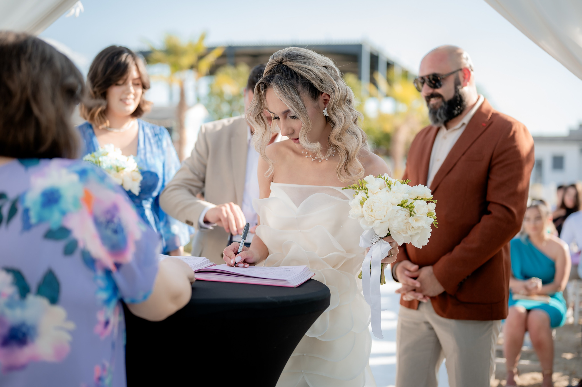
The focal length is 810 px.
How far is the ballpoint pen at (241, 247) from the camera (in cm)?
223.0
